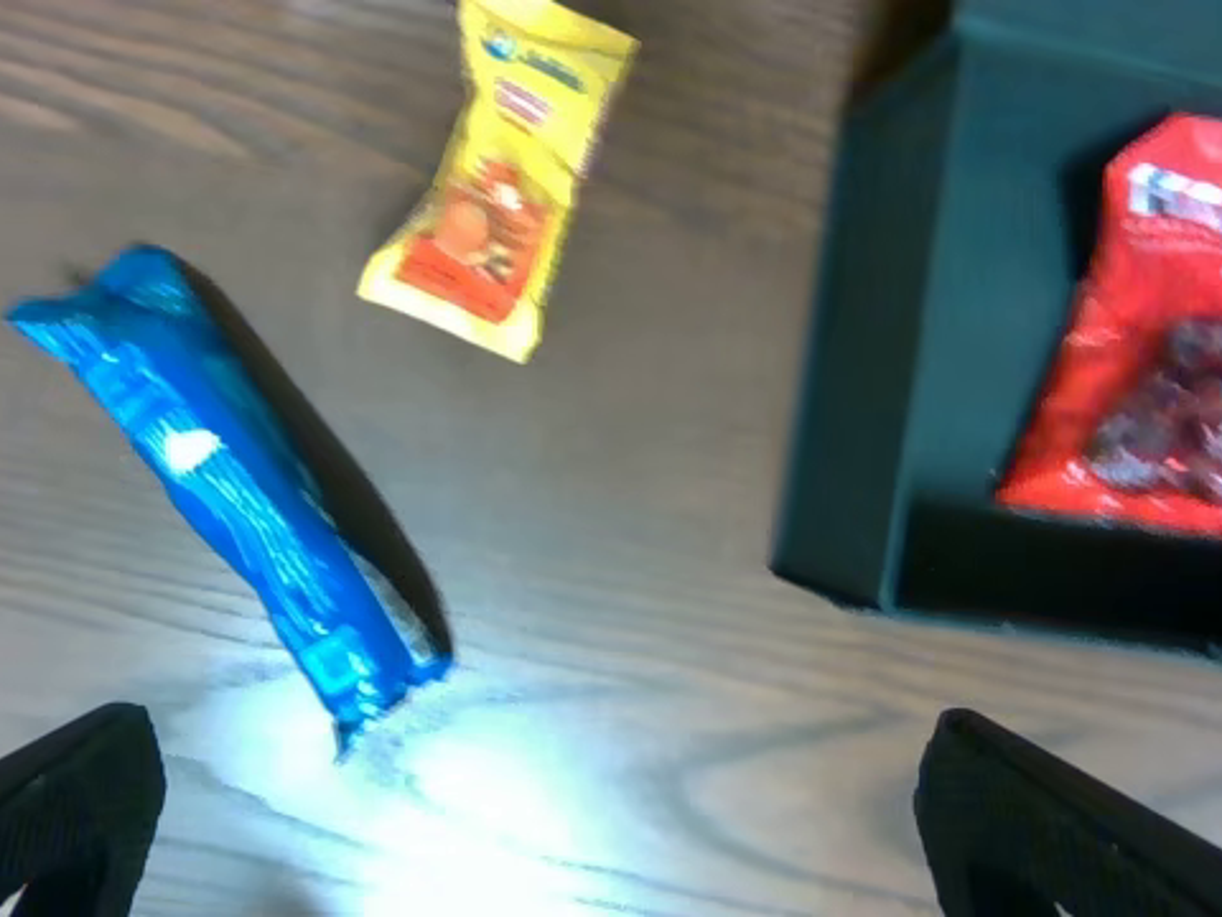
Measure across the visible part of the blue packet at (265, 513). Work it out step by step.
Physical size ~ 17.6 cm
Edges: (89, 286), (405, 694)
Size in pixels = sqrt((405 - 89)**2 + (694 - 286)**2) = 516 px
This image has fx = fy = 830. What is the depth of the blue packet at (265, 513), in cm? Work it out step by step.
Distance from the camera = focal length * physical size / size in pixels = 830 * 17.6 / 516 = 28.3 cm
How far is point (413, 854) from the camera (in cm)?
31.8
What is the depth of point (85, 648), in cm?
30.2
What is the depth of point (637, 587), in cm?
32.3
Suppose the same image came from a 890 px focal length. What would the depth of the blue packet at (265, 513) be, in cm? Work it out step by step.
Distance from the camera = focal length * physical size / size in pixels = 890 * 17.6 / 516 = 30.4 cm
